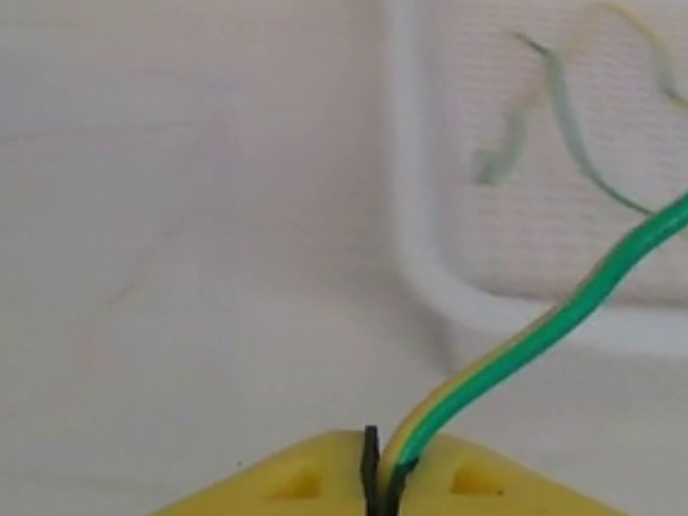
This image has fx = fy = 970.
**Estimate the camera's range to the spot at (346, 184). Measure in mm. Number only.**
461

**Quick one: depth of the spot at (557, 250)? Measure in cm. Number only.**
44

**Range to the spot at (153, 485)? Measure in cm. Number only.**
36

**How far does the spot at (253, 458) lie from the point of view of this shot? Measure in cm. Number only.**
37

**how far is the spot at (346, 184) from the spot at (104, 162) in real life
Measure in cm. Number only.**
12

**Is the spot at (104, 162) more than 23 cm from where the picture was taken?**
yes

